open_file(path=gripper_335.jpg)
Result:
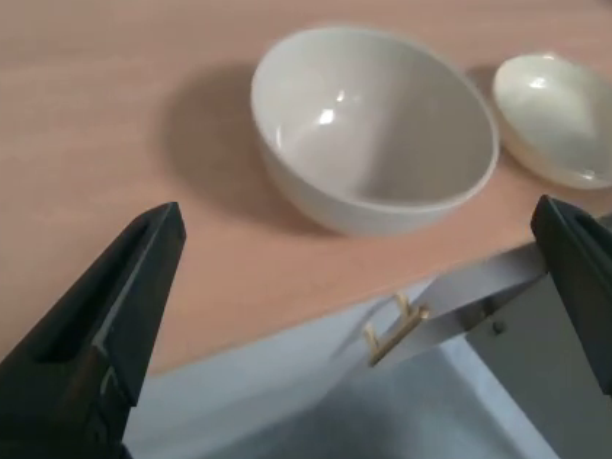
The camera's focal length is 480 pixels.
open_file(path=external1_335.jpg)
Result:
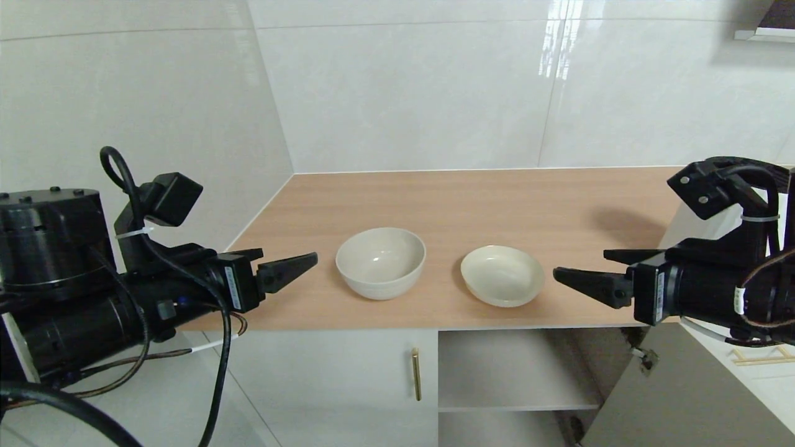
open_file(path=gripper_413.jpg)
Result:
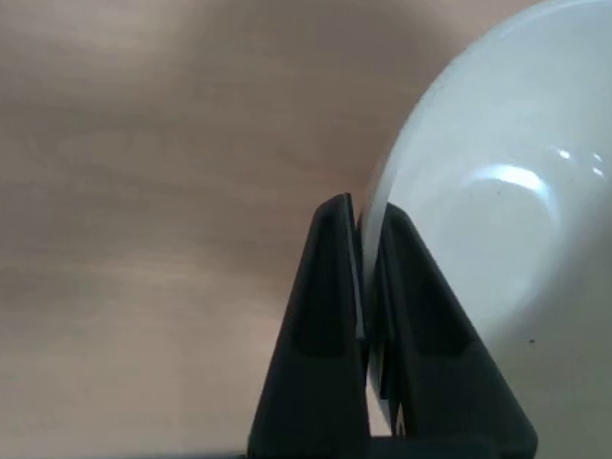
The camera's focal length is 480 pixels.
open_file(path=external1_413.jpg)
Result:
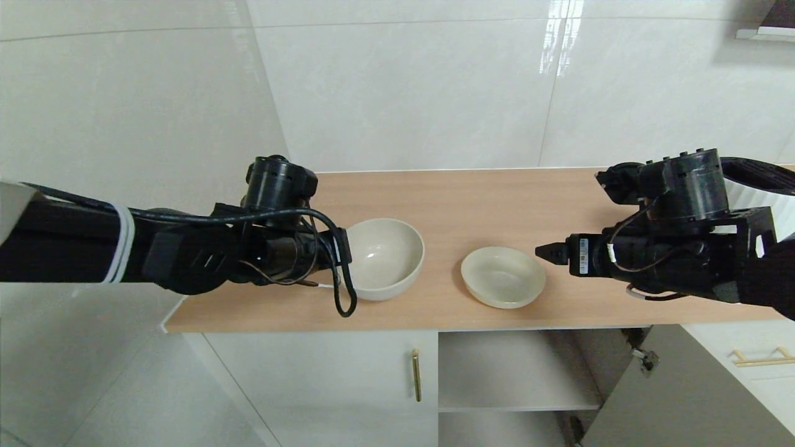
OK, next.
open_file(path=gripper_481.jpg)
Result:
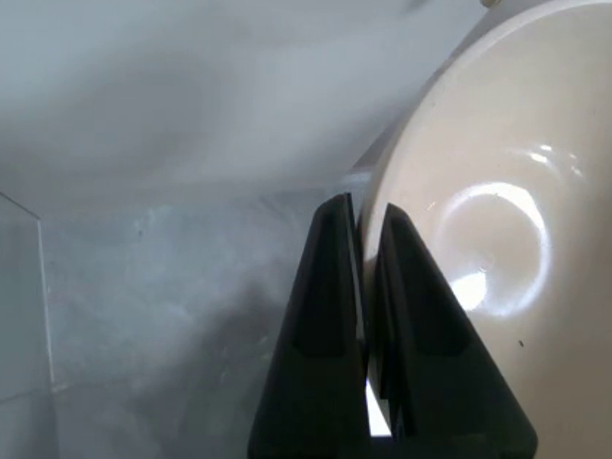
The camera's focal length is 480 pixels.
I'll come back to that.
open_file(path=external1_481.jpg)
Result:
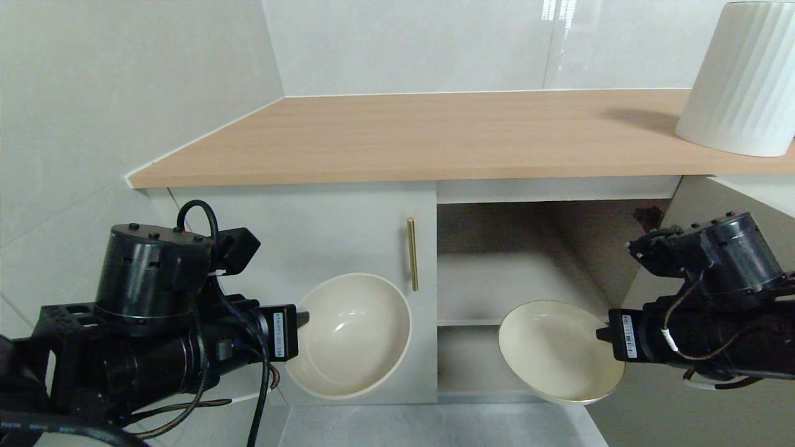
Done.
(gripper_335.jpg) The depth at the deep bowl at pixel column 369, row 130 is 31.1 centimeters.
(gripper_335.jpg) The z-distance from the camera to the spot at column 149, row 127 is 27.1 centimeters.
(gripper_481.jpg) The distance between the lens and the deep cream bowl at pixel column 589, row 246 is 16.8 centimeters.
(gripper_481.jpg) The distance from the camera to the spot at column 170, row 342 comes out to 71.1 centimeters.
